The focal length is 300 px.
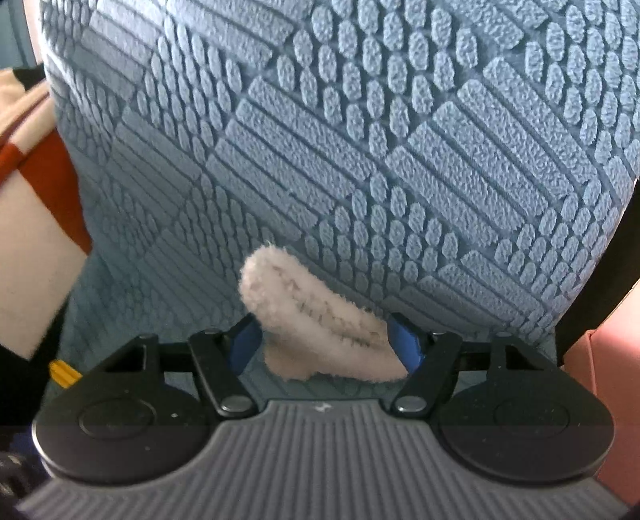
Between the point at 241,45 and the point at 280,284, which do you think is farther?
the point at 280,284

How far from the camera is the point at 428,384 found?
6.3 centimetres

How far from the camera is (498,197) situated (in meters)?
0.09

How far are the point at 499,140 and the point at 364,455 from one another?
0.303 ft

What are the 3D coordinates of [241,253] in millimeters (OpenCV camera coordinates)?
(-42, 2, 144)

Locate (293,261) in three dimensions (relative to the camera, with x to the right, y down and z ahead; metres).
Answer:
(-0.013, 0.005, 0.124)

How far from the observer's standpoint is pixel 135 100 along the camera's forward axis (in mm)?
100

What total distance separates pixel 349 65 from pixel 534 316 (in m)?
0.14

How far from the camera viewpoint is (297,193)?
0.11 metres

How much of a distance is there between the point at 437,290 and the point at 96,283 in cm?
24.9

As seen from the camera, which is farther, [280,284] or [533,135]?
[280,284]

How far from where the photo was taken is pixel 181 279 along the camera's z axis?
0.565 ft

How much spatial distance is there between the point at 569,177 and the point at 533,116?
26 millimetres

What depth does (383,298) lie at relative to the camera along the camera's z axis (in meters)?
0.14

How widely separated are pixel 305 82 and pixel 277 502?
0.11 meters

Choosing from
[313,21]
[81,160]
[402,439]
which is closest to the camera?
[402,439]

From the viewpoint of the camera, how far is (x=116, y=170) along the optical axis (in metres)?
0.13

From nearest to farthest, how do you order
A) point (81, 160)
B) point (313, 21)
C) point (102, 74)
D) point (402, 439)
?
1. point (402, 439)
2. point (313, 21)
3. point (102, 74)
4. point (81, 160)

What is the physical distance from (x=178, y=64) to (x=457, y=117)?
0.332 feet

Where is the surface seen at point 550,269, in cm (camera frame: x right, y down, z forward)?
(9.5, 0.8, 9.8)

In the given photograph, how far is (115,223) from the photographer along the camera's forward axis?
0.512ft

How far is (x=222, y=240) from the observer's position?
14.1 centimetres
